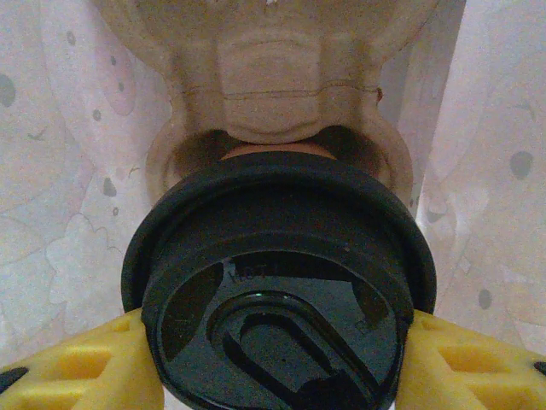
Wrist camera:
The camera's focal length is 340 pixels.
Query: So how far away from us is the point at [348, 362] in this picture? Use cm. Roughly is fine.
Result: roughly 8 centimetres
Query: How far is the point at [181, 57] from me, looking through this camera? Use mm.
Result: roughly 113 millimetres
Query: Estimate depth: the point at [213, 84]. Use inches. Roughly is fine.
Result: roughly 5 inches
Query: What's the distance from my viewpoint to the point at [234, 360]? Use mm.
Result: roughly 82 millimetres
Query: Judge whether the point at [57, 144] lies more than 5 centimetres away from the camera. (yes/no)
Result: yes
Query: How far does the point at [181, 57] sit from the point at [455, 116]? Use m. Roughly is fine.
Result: roughly 0.09 metres
